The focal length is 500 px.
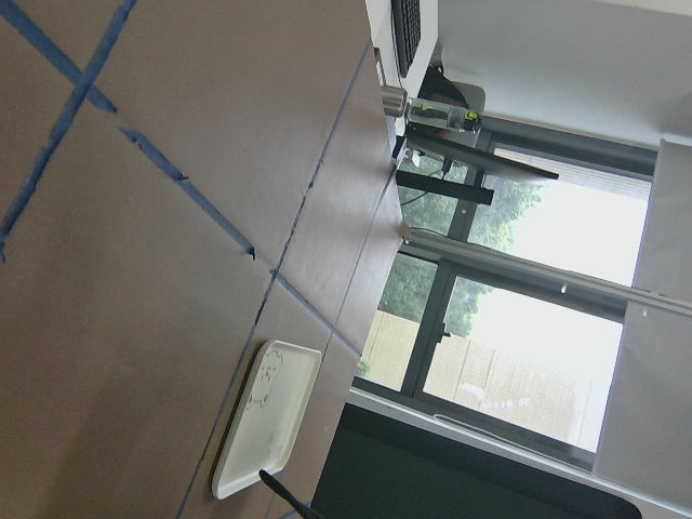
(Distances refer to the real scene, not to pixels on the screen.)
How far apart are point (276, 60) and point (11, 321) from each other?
357 millimetres

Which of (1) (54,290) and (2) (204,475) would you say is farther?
(2) (204,475)

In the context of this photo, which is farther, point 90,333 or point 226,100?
point 226,100

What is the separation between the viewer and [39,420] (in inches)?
13.91

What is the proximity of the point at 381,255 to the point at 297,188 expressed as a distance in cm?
65.4

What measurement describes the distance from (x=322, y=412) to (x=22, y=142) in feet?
3.24

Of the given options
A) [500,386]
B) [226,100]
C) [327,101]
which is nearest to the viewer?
[226,100]

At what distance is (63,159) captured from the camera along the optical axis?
314 mm

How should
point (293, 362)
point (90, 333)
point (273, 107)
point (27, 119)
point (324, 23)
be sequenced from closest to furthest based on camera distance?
point (27, 119) < point (90, 333) < point (273, 107) < point (324, 23) < point (293, 362)

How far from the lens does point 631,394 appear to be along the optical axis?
225.2 centimetres

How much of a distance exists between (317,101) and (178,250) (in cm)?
30.5

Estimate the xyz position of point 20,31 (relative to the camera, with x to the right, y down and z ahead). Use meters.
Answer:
(-0.173, -0.123, 0.265)

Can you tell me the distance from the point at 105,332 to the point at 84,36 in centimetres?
21.4

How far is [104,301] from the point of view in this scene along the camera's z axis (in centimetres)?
38.3

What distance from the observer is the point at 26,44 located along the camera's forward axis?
10.67 inches

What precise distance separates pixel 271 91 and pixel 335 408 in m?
0.95

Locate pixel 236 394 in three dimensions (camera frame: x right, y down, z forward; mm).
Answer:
(-147, 176, 671)

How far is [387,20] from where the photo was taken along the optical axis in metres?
1.14

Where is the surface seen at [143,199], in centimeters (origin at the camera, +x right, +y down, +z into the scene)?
(-15.9, -4.9, 39.4)

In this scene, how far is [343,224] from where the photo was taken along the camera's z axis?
917mm

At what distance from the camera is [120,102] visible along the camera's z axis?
344 mm

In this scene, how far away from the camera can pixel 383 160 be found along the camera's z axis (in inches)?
41.84

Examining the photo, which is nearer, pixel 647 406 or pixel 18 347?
pixel 18 347
